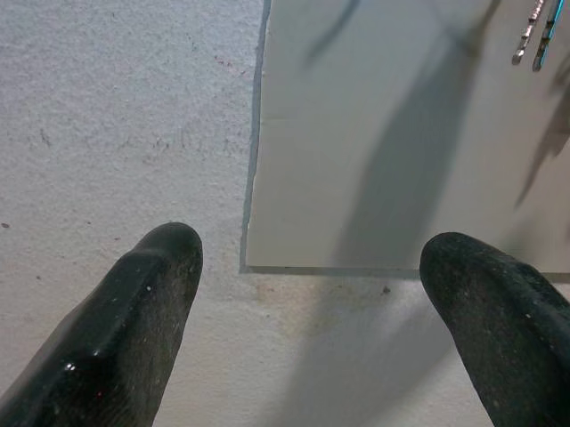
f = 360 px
the spot at (x=371, y=223) distance to camera	202 mm
farthest of the spot at (x=414, y=244) and the spot at (x=258, y=24)	The spot at (x=414, y=244)
nearer of the spot at (x=10, y=271) and the spot at (x=322, y=38)	The spot at (x=322, y=38)
the spot at (x=363, y=226) observed depth	202 mm
the spot at (x=54, y=77) range from camera	157 mm
